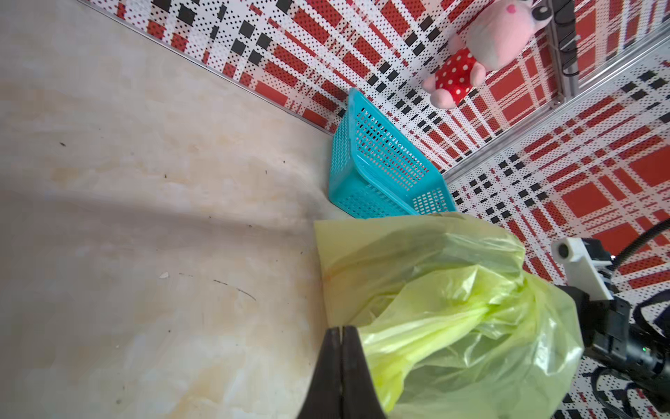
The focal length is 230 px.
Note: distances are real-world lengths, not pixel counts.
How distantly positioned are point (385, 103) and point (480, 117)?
12.24 inches

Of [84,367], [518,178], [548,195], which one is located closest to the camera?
[84,367]

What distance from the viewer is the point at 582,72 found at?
24.47 inches

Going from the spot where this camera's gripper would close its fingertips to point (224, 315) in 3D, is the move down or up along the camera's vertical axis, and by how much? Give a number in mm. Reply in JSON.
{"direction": "down", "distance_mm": 47}

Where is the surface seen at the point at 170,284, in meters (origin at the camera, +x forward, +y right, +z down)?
(0.209, -0.150, 0.064)

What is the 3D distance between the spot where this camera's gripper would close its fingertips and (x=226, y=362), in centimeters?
17.0

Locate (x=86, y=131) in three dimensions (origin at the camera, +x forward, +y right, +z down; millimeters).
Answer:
(223, -239, -67)

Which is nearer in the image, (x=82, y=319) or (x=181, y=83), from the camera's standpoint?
(x=82, y=319)

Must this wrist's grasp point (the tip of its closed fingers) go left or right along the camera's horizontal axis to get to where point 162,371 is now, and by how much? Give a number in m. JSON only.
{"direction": "left", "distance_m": 0.134}

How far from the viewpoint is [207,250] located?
0.245 metres

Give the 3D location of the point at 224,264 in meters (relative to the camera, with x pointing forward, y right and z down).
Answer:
(0.249, -0.121, 0.057)

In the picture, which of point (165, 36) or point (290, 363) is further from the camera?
point (165, 36)

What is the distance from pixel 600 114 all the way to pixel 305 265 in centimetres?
86.8

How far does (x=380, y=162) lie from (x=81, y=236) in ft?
1.779

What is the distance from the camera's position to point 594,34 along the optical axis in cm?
53.2

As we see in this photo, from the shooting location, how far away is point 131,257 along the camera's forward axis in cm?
20.0

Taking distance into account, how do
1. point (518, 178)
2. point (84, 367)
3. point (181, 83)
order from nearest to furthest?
point (84, 367) < point (181, 83) < point (518, 178)

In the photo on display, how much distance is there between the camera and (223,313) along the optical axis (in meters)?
0.226

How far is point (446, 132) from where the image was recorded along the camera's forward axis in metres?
0.717

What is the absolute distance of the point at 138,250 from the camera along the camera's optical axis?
0.205 m

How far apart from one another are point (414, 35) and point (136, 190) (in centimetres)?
51.4

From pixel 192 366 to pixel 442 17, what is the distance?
61.0 centimetres

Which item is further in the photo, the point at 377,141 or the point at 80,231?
the point at 377,141

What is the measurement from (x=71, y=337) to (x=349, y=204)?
0.337 metres

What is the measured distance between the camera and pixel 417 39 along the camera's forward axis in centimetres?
47.0

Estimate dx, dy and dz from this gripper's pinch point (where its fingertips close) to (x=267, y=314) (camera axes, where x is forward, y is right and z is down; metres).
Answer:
(0.159, -0.077, 0.058)

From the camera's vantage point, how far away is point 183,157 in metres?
0.276
